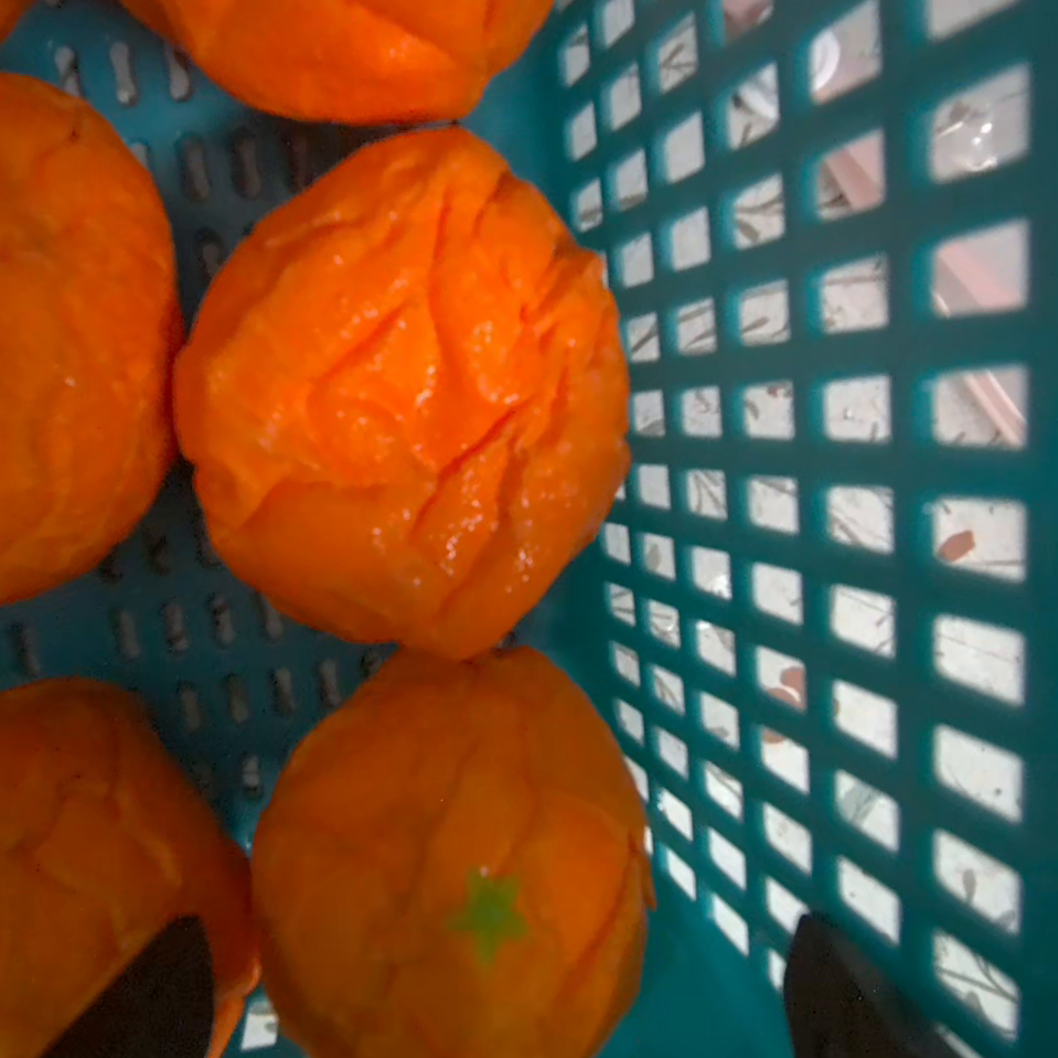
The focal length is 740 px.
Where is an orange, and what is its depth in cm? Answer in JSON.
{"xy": [453, 898], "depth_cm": 8.6}
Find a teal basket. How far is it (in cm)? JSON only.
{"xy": [983, 149], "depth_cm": 5.6}
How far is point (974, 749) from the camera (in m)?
0.07
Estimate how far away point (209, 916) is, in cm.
10.3
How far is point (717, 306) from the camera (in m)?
0.09
